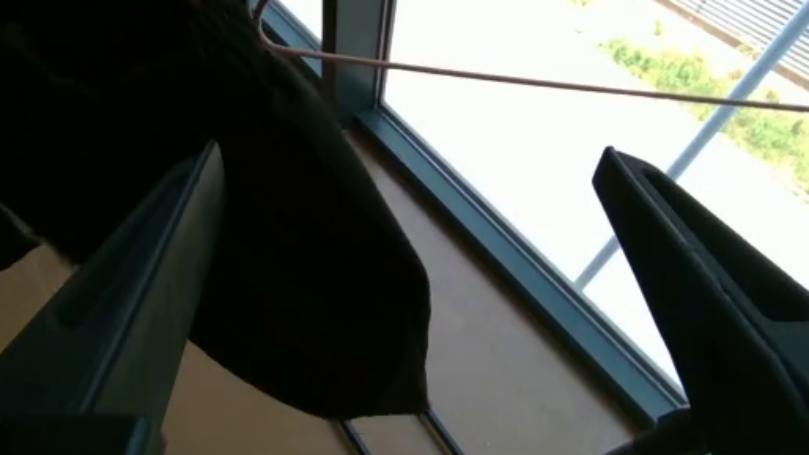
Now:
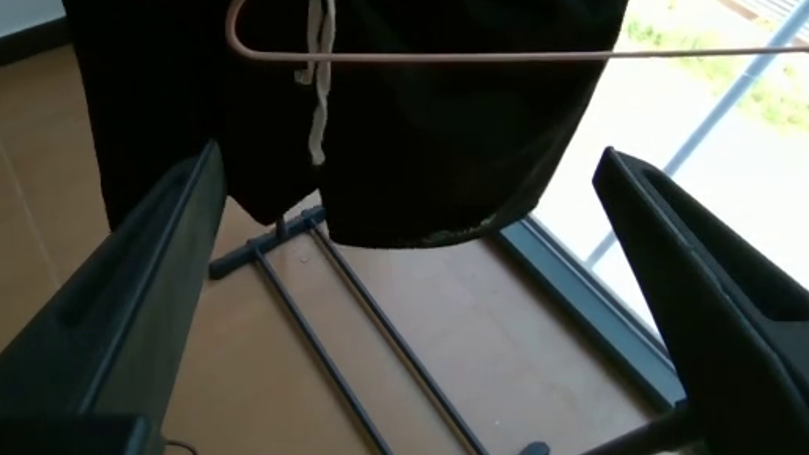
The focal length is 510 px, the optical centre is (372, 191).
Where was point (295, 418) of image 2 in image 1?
[282, 438]
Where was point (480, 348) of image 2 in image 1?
[471, 369]
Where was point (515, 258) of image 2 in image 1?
[506, 279]
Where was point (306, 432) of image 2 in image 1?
[293, 453]
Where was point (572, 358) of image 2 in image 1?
[562, 379]
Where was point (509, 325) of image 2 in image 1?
[499, 345]
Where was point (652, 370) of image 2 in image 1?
[642, 393]
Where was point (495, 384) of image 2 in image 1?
[485, 406]
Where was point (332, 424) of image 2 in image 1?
[321, 445]
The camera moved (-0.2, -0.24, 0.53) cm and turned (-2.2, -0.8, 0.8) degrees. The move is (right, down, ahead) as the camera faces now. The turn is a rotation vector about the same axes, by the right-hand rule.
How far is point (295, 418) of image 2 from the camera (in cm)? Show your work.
Same point in image 1: (282, 438)
Lens distortion: small
Without the rotation = (282, 438) rotated by (2.2, 0.8, -0.8) degrees = (294, 415)
Disparity in y = 415 − 418 = -3 px, too small to triangulate
Estimated depth ≈ 111.3 cm
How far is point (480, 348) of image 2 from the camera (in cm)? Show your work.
Same point in image 1: (471, 369)
Lens distortion: small
Without the rotation = (471, 369) rotated by (2.2, 0.8, -0.8) degrees = (479, 346)
Disparity in y = 346 − 348 = -2 px, too small to triangulate
Estimated depth ≈ 124.6 cm
